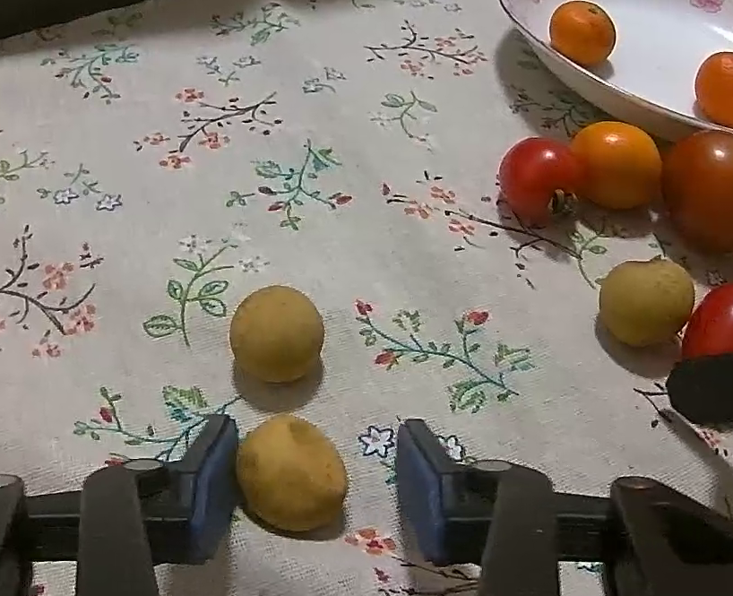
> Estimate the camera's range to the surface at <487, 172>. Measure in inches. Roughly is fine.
10 inches.
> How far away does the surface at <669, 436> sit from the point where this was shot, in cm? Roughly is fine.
18 centimeters.
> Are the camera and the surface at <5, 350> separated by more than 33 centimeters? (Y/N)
N.
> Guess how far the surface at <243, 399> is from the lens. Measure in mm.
180 millimeters.
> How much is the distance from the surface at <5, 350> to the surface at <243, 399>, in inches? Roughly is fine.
3 inches.
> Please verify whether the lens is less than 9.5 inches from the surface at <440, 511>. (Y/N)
Y.
